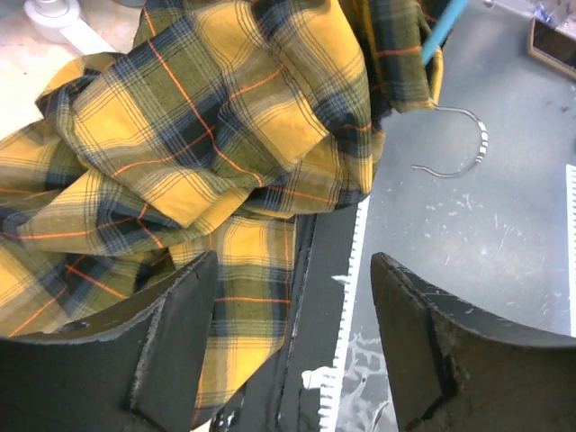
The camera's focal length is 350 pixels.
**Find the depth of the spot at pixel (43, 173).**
347 millimetres

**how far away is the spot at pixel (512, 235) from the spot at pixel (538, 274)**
67 millimetres

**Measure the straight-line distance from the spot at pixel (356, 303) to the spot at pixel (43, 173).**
370 millimetres

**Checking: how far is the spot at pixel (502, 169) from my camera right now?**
545 millimetres

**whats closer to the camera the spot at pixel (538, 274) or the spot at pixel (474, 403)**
the spot at pixel (474, 403)

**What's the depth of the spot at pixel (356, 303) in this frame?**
433 millimetres

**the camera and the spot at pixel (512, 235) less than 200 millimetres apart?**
no

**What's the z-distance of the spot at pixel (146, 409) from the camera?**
78 millimetres

